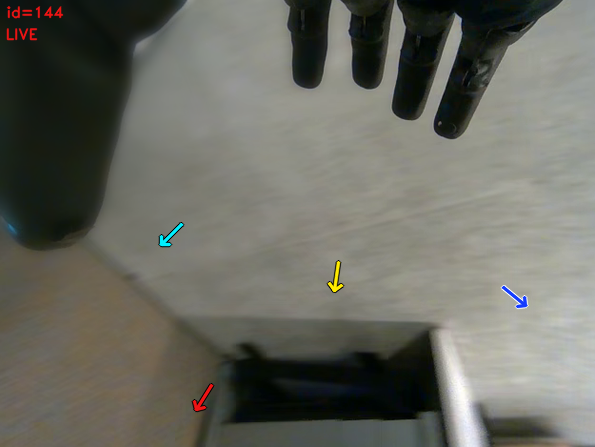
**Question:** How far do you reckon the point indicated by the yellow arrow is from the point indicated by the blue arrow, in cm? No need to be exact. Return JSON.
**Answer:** {"result_cm": 46}

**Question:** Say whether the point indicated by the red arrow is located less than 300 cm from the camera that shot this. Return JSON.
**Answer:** {"result": true}

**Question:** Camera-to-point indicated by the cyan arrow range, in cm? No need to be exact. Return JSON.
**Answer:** {"result_cm": 103}

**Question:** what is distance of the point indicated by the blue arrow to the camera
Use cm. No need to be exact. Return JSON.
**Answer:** {"result_cm": 90}

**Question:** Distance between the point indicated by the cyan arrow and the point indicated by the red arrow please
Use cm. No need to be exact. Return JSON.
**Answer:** {"result_cm": 69}

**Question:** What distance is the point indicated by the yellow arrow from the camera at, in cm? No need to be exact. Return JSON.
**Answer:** {"result_cm": 103}

